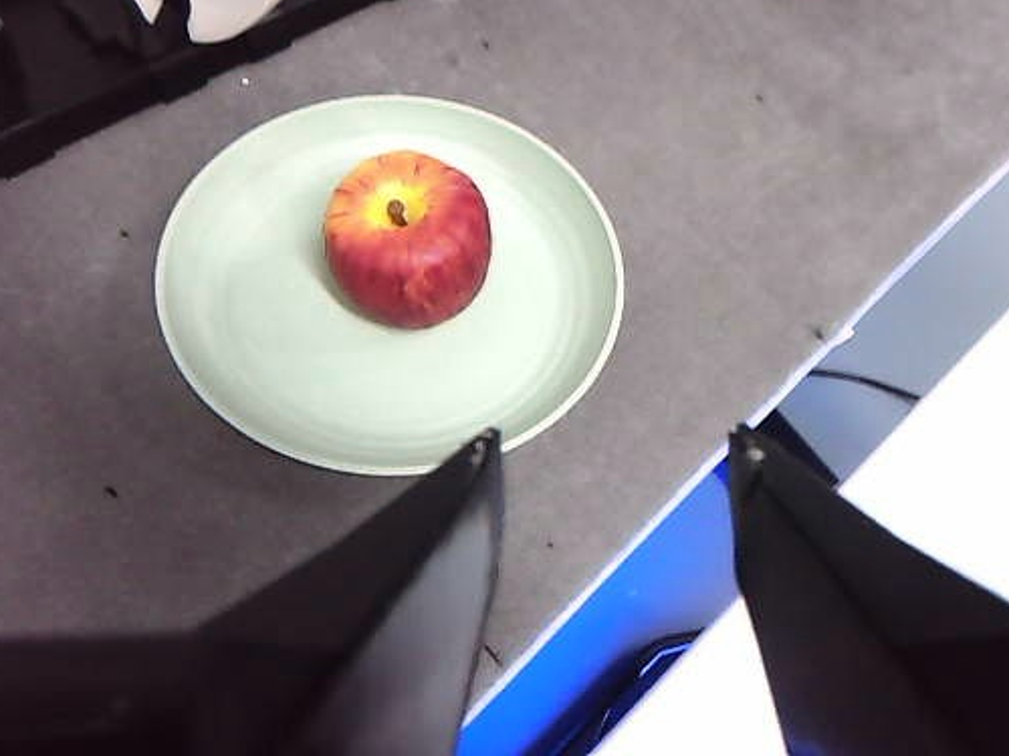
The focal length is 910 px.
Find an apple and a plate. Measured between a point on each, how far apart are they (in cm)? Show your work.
Apple: pixel (406, 220), depth ≈ 37.1 cm
Plate: pixel (329, 388), depth ≈ 38.6 cm
Gap in the image plane ≈ 7.8 cm
Depth gap = 38.6 - 37.1 = 1.5 cm
Distance = √(gap in the image plane² + depth gap²) = √(7.8² + 1.5²) = 7.9 cm
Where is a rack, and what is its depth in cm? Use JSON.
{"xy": [61, 55], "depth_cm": 44.7}
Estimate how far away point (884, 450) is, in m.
0.430
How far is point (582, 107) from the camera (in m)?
0.504
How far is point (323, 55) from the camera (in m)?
0.487
